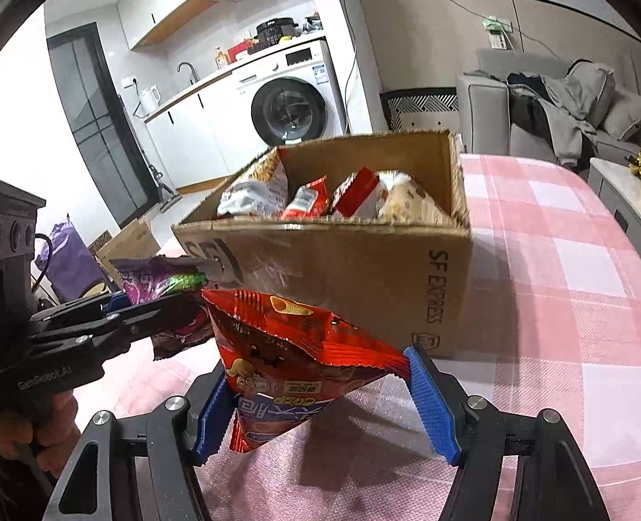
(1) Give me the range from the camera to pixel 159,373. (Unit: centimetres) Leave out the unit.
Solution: 26.2
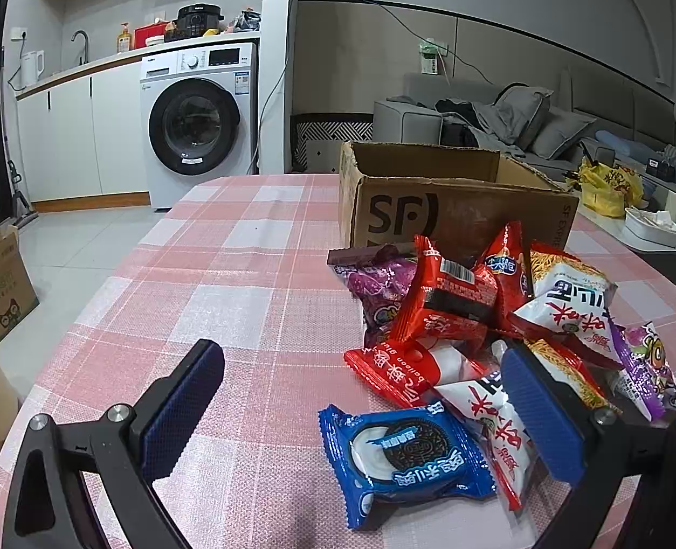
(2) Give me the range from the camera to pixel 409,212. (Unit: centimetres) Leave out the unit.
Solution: 31.6
